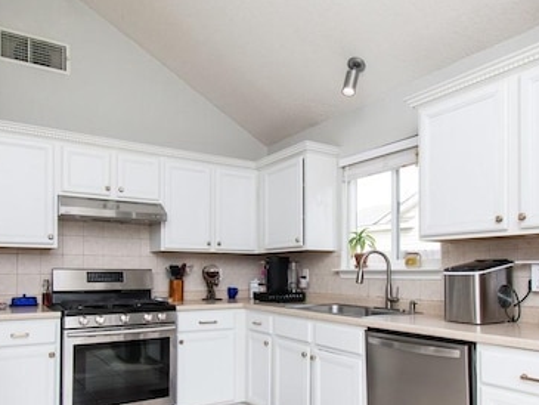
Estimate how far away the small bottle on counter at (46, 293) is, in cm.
333.4
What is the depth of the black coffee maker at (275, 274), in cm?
385.4
